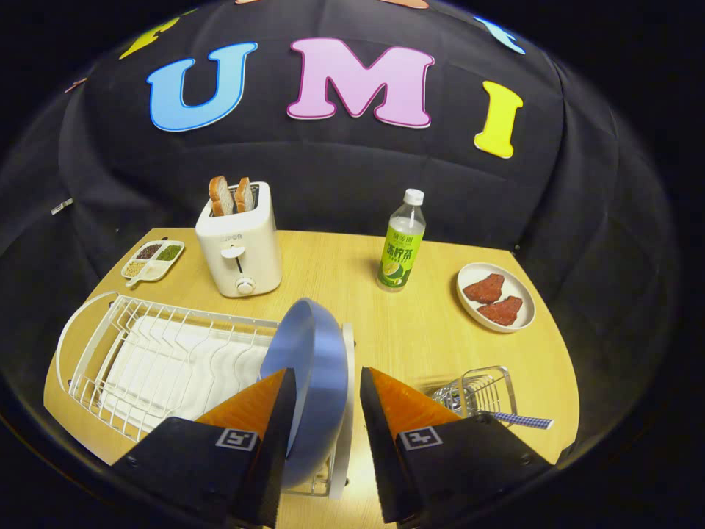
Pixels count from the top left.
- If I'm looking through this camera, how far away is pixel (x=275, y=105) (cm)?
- 39.6 centimetres
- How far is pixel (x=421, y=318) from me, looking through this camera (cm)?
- 39.2 centimetres
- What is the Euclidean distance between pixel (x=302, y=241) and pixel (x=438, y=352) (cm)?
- 39.2 centimetres
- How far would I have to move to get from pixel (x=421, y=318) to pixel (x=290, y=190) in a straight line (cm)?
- 44.3 centimetres
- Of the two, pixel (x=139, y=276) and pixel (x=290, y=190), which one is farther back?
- pixel (x=290, y=190)
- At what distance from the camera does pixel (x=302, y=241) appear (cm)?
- 54.6 centimetres
